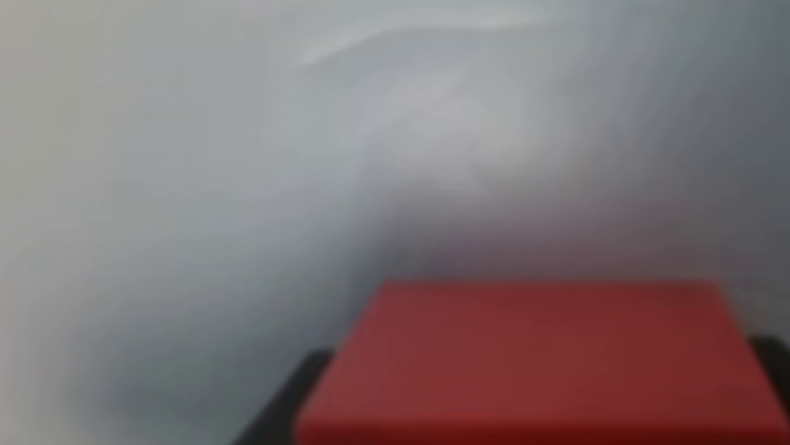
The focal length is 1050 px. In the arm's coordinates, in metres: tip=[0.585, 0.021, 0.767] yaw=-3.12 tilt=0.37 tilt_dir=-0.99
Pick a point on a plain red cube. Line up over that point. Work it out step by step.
Plain red cube: at (549, 404)
Going straight down, the gripper lands at: (520, 397)
Error right in the picture ~ 0.005 m
Error up in the picture ~ 0.005 m
Picture right, in the arm's axes = (cos(yaw), sin(yaw)) = (cos(-3.12), sin(-3.12)) = (-1.000, -0.022)
Picture up, in the arm's axes = (-sin(yaw), cos(yaw)) = (0.022, -1.000)
Move = error right * picture right + error up * picture up = 0.005 * (-1.000, -0.022) + 0.005 * (0.022, -1.000) = (-0.005, -0.005) m
Goal = tip + move = (0.585, 0.021) + (-0.005, -0.005) = (0.580, 0.016) m
Distance to move = sqrt((-0.005)**2 + (-0.005)**2) = 0.007 m
Lined up already (within 0.02 m)? 0.007 < 0.02, so yes
